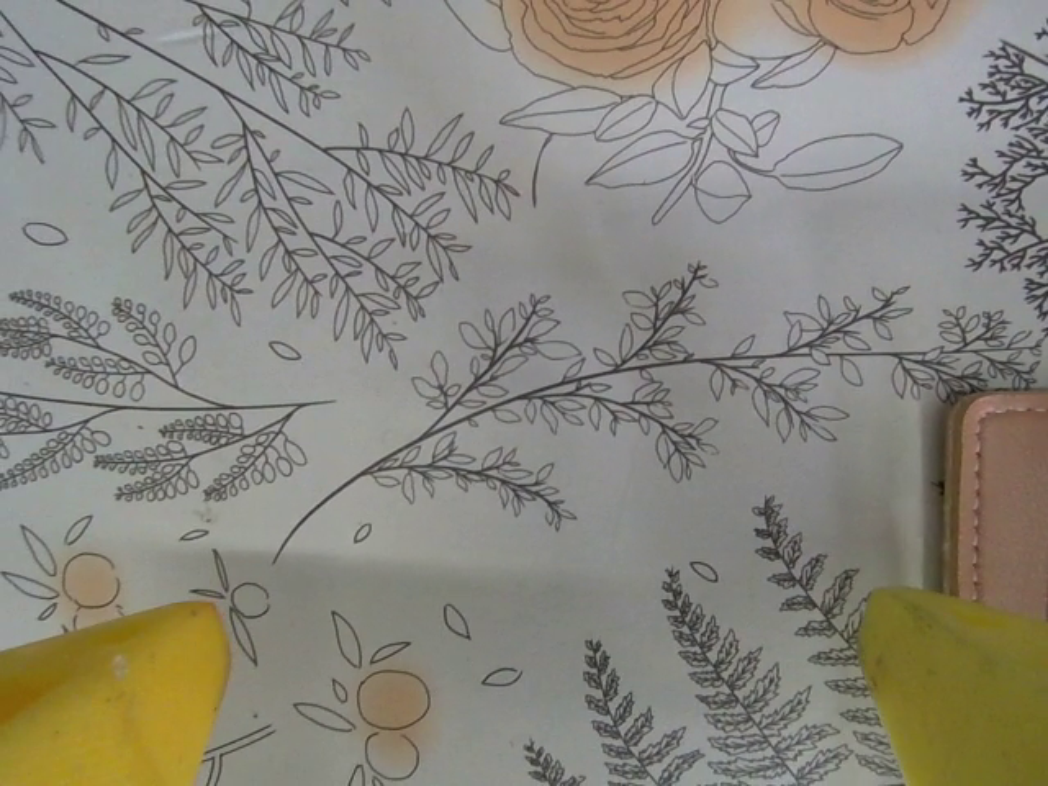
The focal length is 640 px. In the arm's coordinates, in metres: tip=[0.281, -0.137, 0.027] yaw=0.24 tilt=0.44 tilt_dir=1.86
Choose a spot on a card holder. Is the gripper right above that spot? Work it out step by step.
Card holder: pixel (994, 544)
Where the gripper would land: (543, 595)
Error right in the picture ≈ 0.074 m
Error up in the picture ≈ 0.008 m
Picture right, in the arm's axes = (cos(yaw), sin(yaw)) = (cos(0.24), sin(0.24)) = (0.971, 0.238)
Picture up, in the arm's axes = (-sin(yaw), cos(yaw)) = (-0.238, 0.971)
Move = error right × picture right + error up × picture up = 0.074 × (0.971, 0.238) + 0.008 × (-0.238, 0.971) = (0.070, 0.025) m
Goal = tip + move = (0.281, -0.137) + (0.070, 0.025) = (0.351, -0.112) m
Length of the move = √(0.070² + 0.025²) = 0.074 m
Lined up (within 0.02 m)? 0.074 ≥ 0.02, so no
